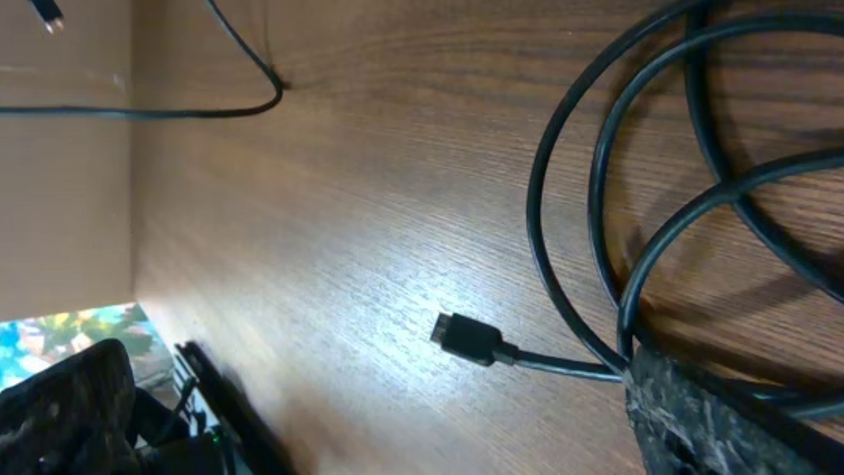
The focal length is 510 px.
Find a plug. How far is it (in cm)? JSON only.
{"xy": [466, 337], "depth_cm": 19.0}
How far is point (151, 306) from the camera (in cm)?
81.6
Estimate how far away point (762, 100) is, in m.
0.16
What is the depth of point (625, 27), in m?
0.19
